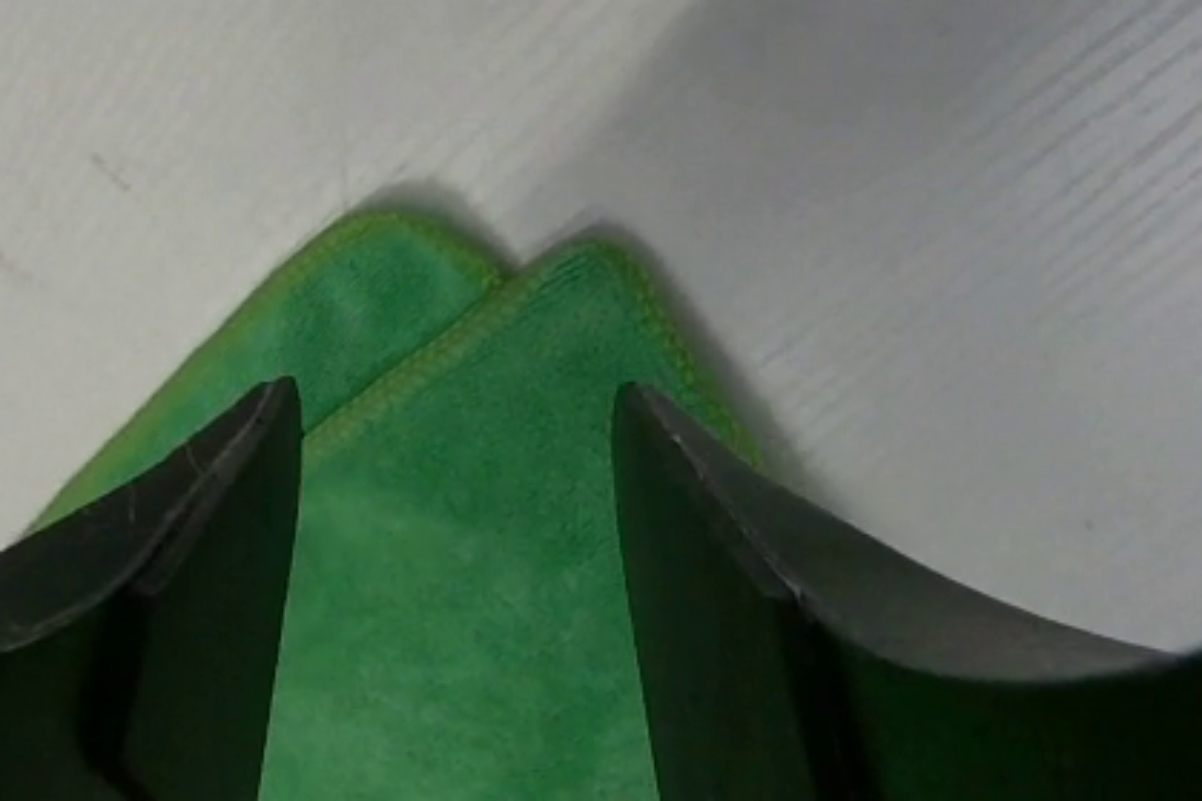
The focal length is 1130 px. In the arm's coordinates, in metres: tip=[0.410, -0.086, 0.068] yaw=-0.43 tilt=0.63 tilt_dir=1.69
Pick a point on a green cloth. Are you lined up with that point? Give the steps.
Green cloth: pixel (457, 765)
Where the gripper would land, going straight down: (576, 267)
Error right in the picture ≈ -0.026 m
Error up in the picture ≈ -0.128 m
Picture right, in the arm's axes = (cos(yaw), sin(yaw)) = (cos(-0.43), sin(-0.43)) = (0.909, -0.417)
Picture up, in the arm's axes = (-sin(yaw), cos(yaw)) = (0.417, 0.909)
Move = error right · picture right + error up · picture up = -0.026 · (0.909, -0.417) + (-0.128) · (0.417, 0.909) = (-0.077, -0.106) m
New position = tip + move = (0.410, -0.086) + (-0.077, -0.106) = (0.333, -0.192) m
Distance to move = √((-0.077)² + (-0.106)²) = 0.131 m
Lined up (within 0.02 m)? 0.131 ≥ 0.02, so no
